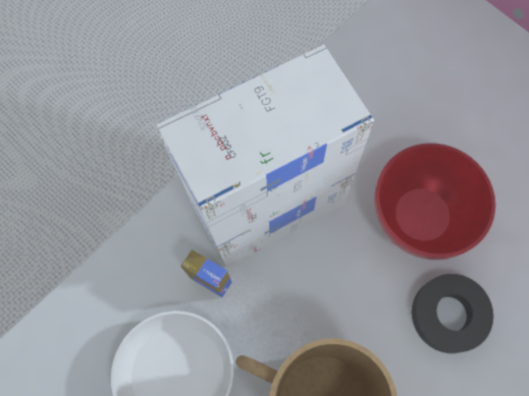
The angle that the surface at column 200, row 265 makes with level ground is 0°.
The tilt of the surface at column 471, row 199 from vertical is 30°.
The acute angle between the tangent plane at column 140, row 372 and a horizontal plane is 0°.
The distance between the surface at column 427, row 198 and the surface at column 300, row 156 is 22.4 centimeters.
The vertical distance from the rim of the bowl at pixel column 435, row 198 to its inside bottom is 4.8 centimeters.
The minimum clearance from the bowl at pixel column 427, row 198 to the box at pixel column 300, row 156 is 2.2 centimeters.
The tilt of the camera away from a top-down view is 18°.
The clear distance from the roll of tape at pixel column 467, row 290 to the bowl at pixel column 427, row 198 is 1.5 centimeters.
